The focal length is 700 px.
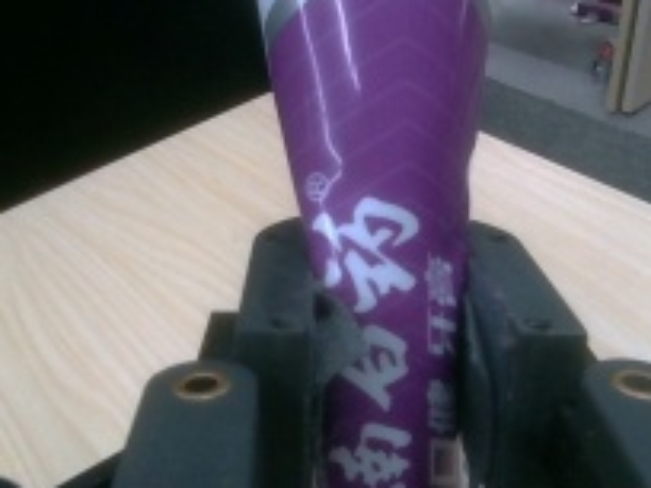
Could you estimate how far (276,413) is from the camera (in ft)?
0.237

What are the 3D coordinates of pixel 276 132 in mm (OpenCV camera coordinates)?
(-39, -88, 544)

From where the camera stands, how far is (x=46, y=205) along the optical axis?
1.633 feet

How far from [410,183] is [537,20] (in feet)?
7.455

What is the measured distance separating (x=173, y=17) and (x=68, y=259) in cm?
31.4

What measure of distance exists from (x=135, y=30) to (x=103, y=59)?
4.1 centimetres

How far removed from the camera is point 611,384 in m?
0.068

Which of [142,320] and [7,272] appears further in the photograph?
[7,272]

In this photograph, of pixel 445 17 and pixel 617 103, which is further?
pixel 617 103

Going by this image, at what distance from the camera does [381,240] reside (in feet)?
0.254

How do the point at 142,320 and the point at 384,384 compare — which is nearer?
the point at 384,384

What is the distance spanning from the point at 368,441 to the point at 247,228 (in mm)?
381

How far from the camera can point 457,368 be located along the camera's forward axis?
83 millimetres

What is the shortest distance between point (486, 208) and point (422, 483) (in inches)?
15.02

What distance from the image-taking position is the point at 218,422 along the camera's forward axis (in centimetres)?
6.1

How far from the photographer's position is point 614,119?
1671mm

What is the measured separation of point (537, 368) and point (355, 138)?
0.101ft

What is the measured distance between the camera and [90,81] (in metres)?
0.638

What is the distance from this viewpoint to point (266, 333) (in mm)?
70

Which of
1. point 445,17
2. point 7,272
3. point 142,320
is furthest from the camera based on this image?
point 7,272

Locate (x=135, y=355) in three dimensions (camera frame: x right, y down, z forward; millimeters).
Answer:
(-103, 61, 377)

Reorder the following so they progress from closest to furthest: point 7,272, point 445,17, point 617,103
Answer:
1. point 445,17
2. point 7,272
3. point 617,103

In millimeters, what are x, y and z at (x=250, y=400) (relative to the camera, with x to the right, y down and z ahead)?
(-7, 14, 64)
